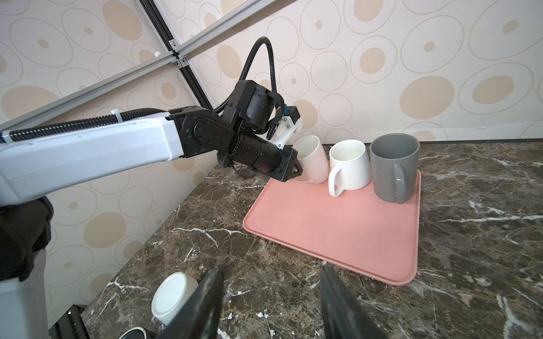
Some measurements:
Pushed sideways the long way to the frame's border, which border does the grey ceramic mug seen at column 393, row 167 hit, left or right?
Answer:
Left
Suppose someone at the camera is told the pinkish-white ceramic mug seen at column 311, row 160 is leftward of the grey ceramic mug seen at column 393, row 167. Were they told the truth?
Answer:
Yes
